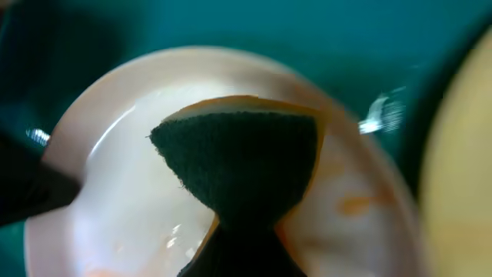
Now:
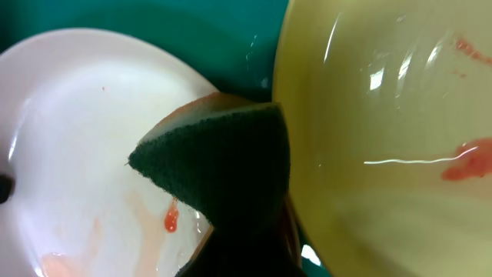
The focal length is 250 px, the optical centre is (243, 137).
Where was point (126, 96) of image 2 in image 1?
hidden
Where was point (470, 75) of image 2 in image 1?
out of view
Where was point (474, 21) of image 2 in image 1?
out of view
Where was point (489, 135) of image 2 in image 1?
out of view
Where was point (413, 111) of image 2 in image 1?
out of view
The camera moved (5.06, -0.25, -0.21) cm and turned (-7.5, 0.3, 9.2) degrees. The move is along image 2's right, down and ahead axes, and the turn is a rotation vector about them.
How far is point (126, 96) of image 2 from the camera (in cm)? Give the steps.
Same point in image 1: hidden, so can't triangulate
Depth ~ 11.8 cm
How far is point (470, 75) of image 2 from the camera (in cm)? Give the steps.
Same point in image 1: out of view, so can't triangulate
Depth ~ 8.0 cm
